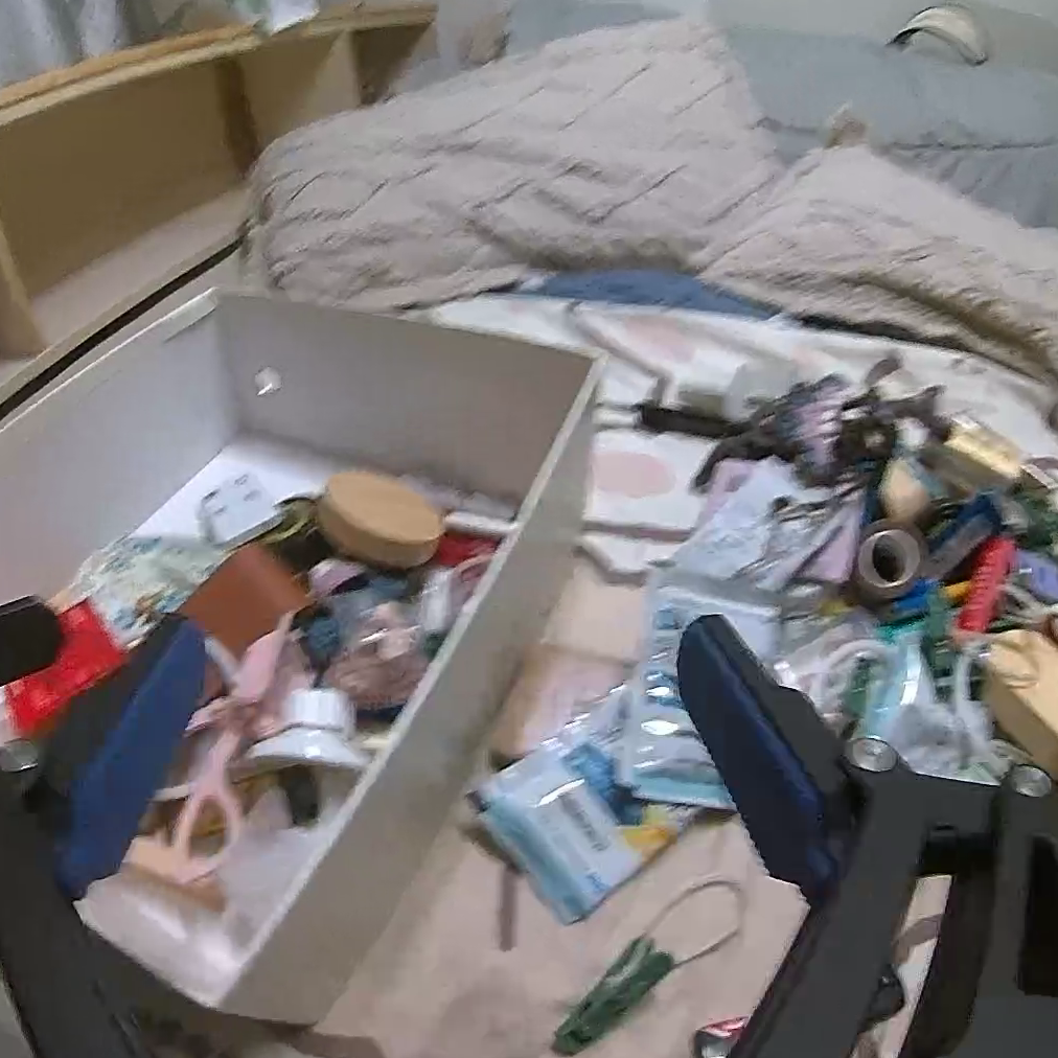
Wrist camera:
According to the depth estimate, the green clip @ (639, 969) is 6 inches from the camera.
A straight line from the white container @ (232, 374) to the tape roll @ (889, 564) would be 17 inches long.
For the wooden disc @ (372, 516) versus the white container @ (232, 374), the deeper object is the white container.
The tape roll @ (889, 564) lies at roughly 10 inches from the camera.
